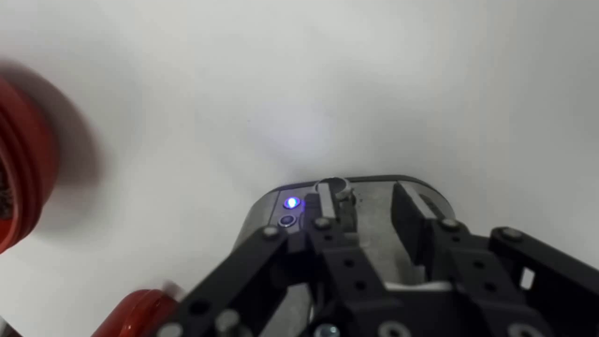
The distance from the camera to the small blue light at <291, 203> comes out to 220 mm.
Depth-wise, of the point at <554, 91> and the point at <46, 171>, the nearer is the point at <554, 91>.
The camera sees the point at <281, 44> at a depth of 221 mm.
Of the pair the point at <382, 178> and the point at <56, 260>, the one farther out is the point at <56, 260>.
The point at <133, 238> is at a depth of 322 mm.
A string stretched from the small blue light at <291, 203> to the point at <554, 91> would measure 170 mm.
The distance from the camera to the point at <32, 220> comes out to 250 mm.
